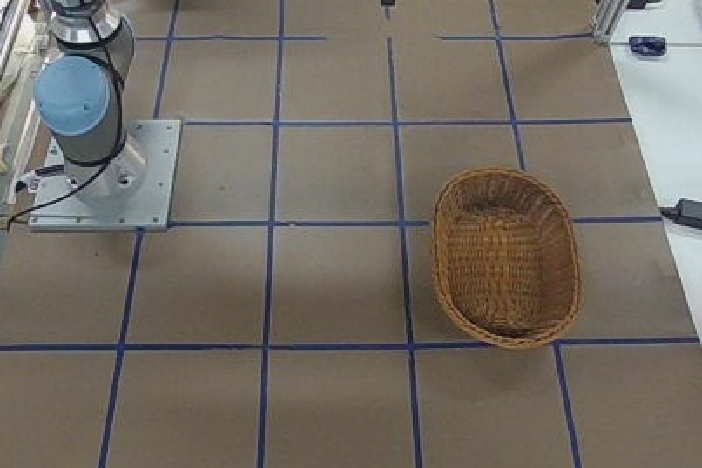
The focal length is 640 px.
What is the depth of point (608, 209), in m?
1.190
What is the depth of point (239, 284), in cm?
112.1
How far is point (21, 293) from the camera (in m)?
1.115
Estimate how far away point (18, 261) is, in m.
1.148
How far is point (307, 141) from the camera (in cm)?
127.6
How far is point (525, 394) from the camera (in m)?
1.025
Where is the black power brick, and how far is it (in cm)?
(685, 211), 126.6 cm
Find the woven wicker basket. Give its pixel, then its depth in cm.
(506, 240), 114.1 cm
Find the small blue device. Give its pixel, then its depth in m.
(643, 44), 1.496 m
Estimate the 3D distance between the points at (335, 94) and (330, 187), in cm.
23.9
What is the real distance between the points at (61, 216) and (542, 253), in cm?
87.2
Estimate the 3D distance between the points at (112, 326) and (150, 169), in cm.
31.6
